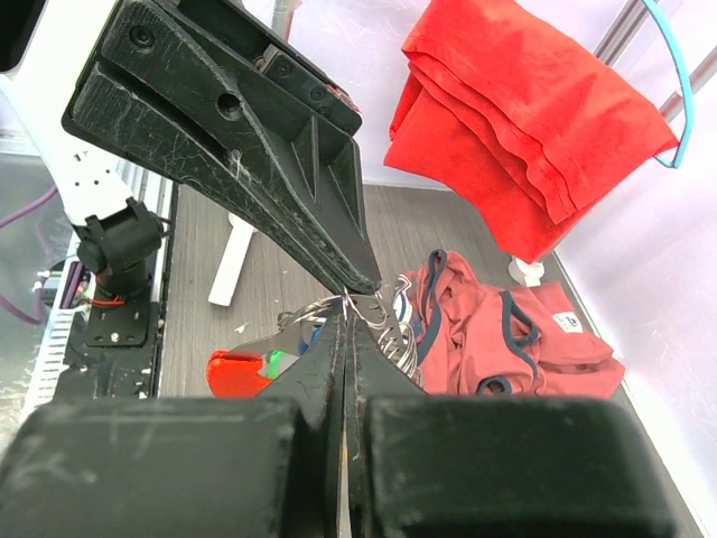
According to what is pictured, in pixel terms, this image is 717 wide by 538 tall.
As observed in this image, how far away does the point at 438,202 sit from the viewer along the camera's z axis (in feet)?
2.88

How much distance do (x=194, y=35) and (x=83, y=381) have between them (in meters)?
0.50

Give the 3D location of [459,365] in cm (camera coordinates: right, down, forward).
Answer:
(15.0, 12.8, 61.3)

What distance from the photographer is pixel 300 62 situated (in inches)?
7.05

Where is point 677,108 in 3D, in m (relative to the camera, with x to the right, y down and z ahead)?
(0.395, -0.202, 0.530)

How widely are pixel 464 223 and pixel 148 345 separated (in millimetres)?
595

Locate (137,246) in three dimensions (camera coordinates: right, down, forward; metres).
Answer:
(-0.249, -0.032, 0.507)

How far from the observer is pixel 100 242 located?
47.7 centimetres

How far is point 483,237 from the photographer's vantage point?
2.774 ft

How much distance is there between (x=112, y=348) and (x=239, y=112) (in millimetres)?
498

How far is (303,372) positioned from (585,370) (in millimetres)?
703

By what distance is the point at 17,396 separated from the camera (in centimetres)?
48.8

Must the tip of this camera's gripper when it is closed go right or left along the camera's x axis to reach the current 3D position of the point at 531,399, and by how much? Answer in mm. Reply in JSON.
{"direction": "right", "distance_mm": 16}

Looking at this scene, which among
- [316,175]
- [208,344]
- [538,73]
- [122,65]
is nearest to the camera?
[122,65]

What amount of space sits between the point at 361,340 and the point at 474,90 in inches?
20.59

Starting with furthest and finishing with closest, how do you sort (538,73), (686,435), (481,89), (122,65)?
(686,435) → (481,89) → (538,73) → (122,65)

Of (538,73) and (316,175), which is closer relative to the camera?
(316,175)

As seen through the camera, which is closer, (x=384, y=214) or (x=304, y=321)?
(x=304, y=321)

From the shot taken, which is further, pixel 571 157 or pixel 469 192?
pixel 469 192

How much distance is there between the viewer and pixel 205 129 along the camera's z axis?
0.15 metres

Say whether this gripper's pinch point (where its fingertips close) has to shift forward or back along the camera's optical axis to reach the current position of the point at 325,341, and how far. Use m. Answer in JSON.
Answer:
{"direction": "back", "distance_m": 0.033}

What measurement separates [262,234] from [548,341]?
47.8 cm

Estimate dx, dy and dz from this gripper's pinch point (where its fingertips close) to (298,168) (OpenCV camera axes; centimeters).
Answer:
(-1.9, -5.9, 2.2)

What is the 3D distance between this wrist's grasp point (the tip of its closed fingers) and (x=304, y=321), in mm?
18

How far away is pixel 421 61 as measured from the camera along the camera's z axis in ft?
1.86

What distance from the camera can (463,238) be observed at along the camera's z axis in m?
0.83

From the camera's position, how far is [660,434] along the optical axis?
65.8 centimetres
